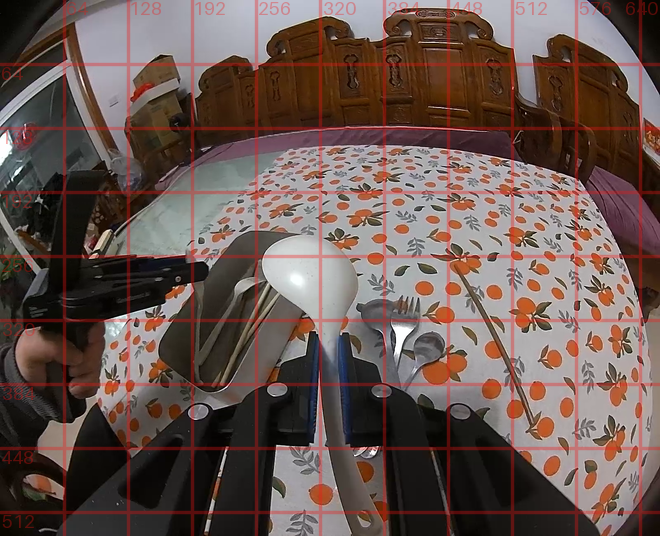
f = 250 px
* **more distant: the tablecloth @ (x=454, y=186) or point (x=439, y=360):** tablecloth @ (x=454, y=186)
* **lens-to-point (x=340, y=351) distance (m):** 0.105
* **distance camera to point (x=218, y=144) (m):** 1.603
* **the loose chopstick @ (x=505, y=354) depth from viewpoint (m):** 0.200
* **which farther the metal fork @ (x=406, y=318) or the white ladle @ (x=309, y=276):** metal fork
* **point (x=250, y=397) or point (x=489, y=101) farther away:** point (x=489, y=101)
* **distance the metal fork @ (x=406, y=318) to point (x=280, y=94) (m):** 1.519
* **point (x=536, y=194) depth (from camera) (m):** 0.352
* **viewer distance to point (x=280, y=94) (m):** 1.198
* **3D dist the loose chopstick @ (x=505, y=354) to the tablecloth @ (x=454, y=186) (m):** 0.328
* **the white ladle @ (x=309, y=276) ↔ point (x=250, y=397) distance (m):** 0.067
